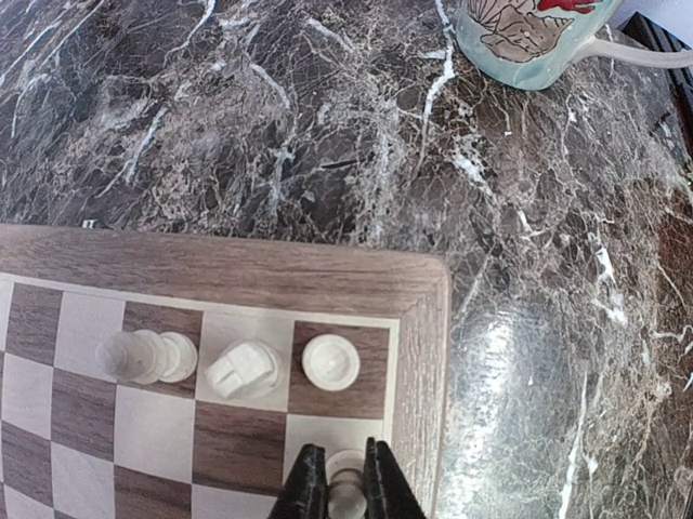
Between the surface at (432, 68) and the surface at (648, 224), how far is it? No need to be exact.
Answer: roughly 16 cm
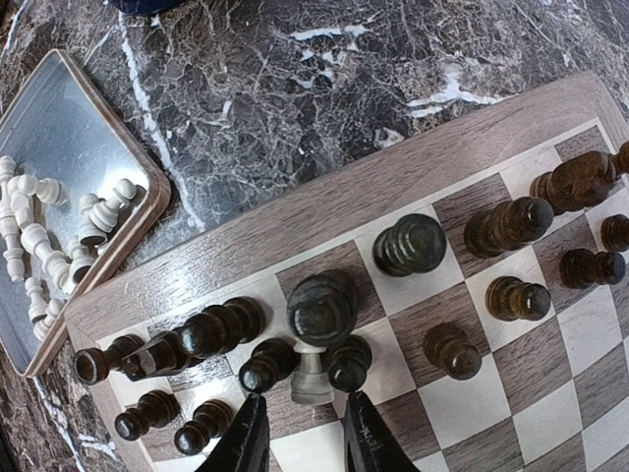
Between the surface at (489, 93) and the surface at (569, 148), how far is it? No need to be exact.
Answer: roughly 5 cm
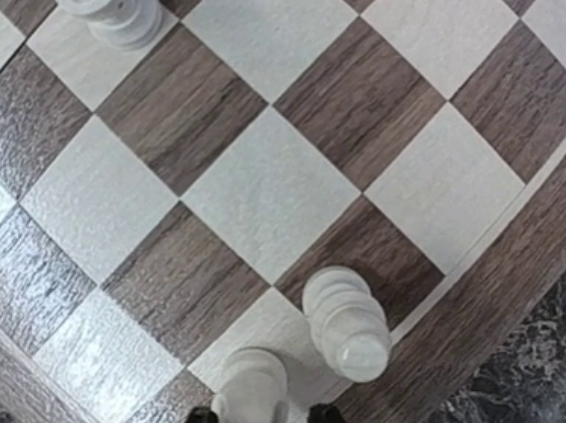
Between the surface at (159, 366) and the surface at (500, 269), how far is it? No need to be exact.
Answer: roughly 9 cm
